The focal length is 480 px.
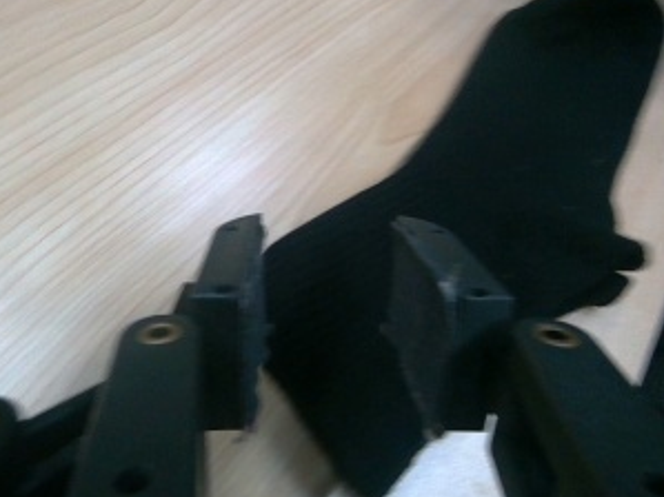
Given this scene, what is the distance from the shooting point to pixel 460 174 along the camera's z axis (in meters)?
0.20

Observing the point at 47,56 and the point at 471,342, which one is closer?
the point at 471,342

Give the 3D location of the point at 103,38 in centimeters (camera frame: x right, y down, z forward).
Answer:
(-9.8, -9.0, 19.6)

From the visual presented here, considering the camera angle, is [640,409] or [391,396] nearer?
[640,409]

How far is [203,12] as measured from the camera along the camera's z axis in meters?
0.22

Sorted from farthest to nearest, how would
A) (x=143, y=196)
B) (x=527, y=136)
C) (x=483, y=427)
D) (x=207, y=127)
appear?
(x=527, y=136) → (x=207, y=127) → (x=143, y=196) → (x=483, y=427)

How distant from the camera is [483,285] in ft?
0.27

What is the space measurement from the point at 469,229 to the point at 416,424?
81 mm

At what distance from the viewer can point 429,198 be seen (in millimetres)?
193

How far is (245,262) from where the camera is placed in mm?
86

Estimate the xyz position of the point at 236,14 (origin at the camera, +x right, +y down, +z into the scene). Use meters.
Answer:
(-0.046, -0.112, 0.224)

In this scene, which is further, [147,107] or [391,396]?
[147,107]

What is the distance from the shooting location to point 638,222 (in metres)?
0.22

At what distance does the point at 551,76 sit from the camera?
248 mm

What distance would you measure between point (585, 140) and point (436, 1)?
111mm

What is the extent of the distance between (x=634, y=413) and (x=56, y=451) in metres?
0.07

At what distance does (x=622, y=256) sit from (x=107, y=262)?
189 mm

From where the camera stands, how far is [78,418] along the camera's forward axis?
0.209 feet

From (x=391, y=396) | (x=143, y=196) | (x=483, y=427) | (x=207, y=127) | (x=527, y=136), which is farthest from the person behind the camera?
(x=527, y=136)

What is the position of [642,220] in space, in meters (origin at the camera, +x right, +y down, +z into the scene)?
(0.134, -0.012, 0.223)

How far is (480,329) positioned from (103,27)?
20.3 cm

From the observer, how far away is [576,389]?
64 mm

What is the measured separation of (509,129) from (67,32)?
19.7 cm
